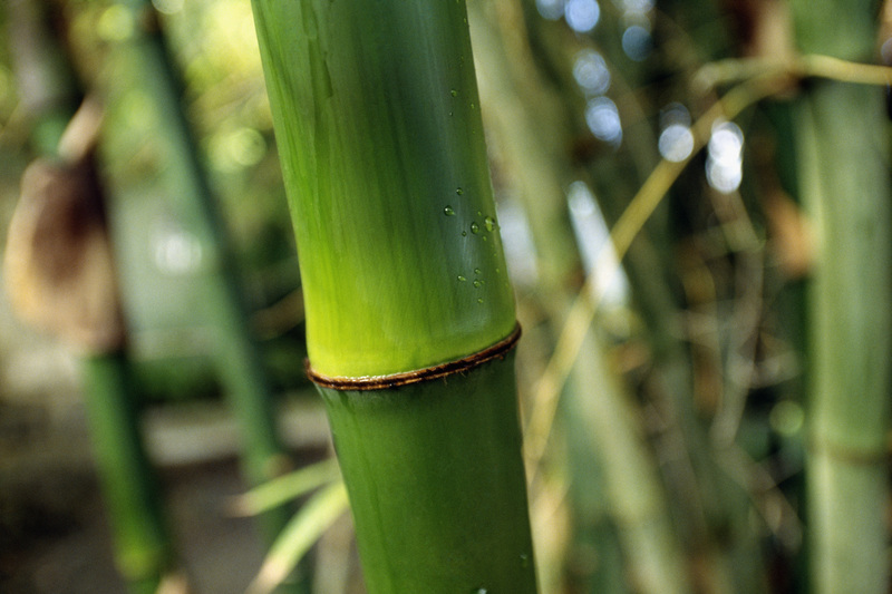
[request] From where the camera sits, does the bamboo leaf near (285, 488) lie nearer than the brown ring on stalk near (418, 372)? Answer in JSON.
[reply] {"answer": false}
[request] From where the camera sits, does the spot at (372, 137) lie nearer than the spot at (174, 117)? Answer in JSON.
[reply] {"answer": true}
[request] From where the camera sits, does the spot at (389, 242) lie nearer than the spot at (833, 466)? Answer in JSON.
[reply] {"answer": true}
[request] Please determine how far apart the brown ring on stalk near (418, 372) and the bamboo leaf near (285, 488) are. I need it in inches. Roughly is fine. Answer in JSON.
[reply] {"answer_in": 12}
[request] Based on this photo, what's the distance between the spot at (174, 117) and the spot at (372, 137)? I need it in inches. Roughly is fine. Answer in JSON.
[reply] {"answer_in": 14}
